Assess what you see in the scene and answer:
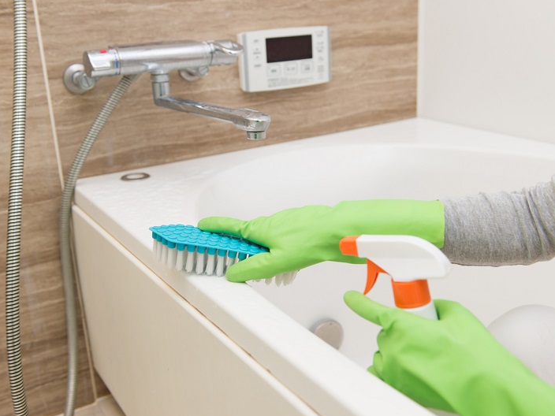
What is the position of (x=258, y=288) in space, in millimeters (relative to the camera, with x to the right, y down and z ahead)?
(-30, 132, 1050)

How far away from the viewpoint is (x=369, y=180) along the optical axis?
121 cm

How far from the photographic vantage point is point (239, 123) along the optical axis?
33.1 inches

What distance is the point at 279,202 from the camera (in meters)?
1.14

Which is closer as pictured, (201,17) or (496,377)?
(496,377)

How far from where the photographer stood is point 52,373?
3.67 feet

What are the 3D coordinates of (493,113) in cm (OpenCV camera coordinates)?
(43, -19, 126)

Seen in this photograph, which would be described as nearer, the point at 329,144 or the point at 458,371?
the point at 458,371

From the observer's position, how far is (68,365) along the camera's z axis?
1075mm

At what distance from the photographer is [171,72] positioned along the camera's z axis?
1.12 m

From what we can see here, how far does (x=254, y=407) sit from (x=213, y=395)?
0.09m

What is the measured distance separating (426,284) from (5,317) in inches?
28.0

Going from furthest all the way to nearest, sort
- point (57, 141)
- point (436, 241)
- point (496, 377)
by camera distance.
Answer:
point (57, 141) > point (436, 241) > point (496, 377)

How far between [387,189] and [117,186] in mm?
503

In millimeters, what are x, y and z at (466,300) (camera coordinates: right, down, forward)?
(343, 168, 1159)

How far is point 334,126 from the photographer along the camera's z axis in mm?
1322

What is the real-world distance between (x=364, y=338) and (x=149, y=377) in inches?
19.1

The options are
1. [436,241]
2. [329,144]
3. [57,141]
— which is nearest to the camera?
[436,241]

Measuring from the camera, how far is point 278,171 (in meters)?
1.16

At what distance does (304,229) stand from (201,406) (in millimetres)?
234

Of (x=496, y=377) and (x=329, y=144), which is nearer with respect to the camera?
(x=496, y=377)

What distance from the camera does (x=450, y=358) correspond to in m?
0.49

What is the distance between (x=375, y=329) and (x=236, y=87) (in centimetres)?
53
